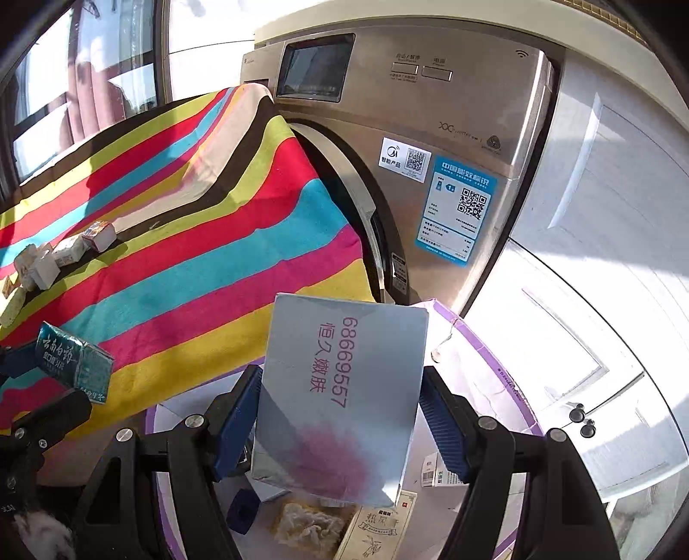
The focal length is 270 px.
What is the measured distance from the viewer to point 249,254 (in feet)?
0.82

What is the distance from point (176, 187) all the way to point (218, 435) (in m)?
0.45

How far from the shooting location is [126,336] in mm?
175

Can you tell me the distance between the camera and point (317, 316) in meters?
0.11

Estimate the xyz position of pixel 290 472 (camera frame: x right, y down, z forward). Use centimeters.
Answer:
(-2.0, 7.3, 9.1)

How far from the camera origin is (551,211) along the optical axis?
0.20m

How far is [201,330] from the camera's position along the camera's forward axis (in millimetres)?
189

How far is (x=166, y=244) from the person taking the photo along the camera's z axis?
264mm

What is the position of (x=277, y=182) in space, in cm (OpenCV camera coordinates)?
(-7.4, -13.4, 28.7)

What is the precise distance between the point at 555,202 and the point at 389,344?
255 mm

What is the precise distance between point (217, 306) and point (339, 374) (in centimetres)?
14.8

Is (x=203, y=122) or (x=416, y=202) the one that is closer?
(x=416, y=202)

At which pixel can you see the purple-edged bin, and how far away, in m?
[486, 357], 0.220 m

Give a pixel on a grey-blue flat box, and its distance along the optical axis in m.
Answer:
(339, 400), 0.098 m

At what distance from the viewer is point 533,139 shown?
0.17 meters

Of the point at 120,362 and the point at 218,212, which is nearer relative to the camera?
the point at 120,362

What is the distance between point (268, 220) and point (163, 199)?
22.6cm

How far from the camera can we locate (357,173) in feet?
0.94

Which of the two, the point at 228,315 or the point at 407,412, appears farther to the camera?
the point at 228,315
